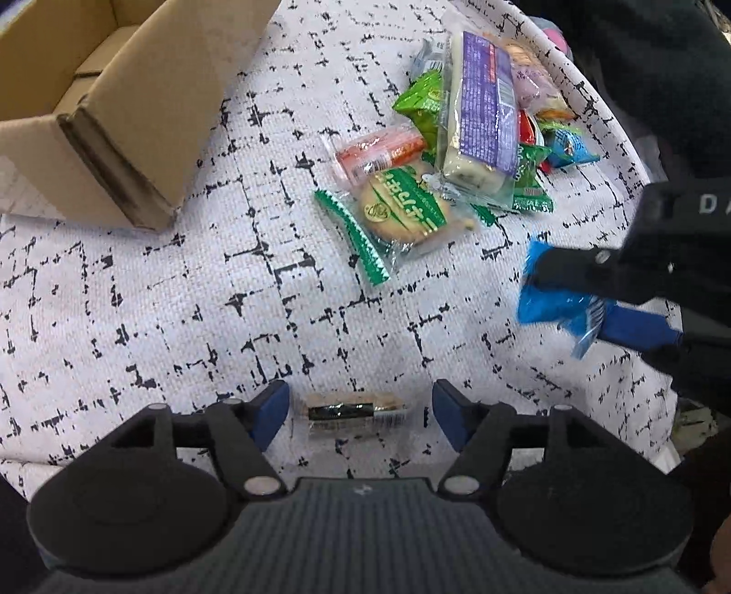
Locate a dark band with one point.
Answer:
(354, 411)

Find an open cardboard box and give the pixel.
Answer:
[91,110]

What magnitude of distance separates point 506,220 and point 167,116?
19.4 centimetres

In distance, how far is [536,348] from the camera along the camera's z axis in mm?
186

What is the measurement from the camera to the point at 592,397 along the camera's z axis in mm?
173

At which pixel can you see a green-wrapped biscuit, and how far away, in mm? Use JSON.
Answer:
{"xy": [397, 215], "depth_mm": 161}

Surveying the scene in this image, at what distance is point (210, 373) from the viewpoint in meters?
0.141

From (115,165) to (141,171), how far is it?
0.012 meters

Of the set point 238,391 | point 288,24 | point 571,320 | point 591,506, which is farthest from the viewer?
point 288,24

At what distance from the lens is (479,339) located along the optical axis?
180 mm

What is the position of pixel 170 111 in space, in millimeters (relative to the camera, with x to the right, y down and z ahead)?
(-76, -76, 102)

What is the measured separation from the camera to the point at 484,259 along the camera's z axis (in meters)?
0.191

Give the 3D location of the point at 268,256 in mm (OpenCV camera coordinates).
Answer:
(-45, -23, 159)

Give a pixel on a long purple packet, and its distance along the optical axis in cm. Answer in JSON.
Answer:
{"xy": [484, 101], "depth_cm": 16.1}

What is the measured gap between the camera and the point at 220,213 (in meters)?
0.158

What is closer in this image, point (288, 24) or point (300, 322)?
point (300, 322)

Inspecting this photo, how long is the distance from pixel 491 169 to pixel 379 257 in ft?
0.261

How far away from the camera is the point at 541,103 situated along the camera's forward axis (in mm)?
196

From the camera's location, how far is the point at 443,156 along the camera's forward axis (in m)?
0.166

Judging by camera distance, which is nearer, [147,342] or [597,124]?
[147,342]

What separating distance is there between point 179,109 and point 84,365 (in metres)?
0.126
